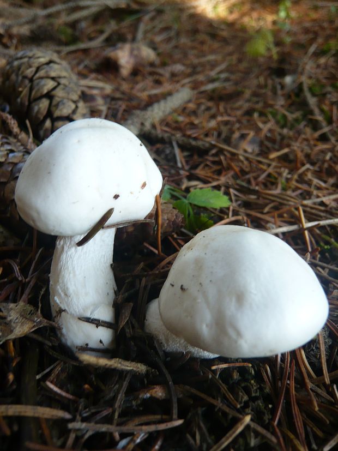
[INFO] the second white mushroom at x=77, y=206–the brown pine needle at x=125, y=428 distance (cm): 4
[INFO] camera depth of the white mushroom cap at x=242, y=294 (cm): 8
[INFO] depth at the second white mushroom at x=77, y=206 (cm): 8
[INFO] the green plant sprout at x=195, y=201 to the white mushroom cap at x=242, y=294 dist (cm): 5
